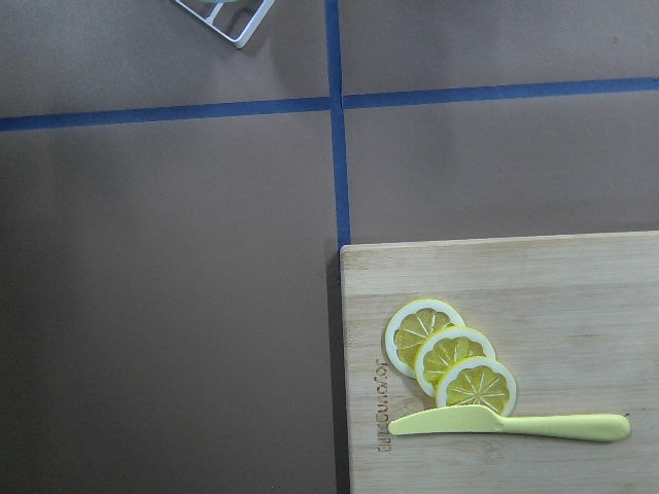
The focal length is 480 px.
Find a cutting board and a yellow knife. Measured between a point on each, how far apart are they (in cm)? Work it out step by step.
Cutting board: at (566, 304), depth ~ 34.5 cm
Yellow knife: at (604, 427), depth ~ 34.9 cm
Offset in the image plane ~ 9.6 cm
Depth offset = 34.9 - 34.5 = 0.4 cm
Straight-line distance = sqrt(offset in the image plane**2 + depth offset**2) = sqrt(9.6**2 + 0.4**2) = 9.6 cm
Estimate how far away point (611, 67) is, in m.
0.35
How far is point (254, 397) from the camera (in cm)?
36.9
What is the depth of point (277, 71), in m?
0.35
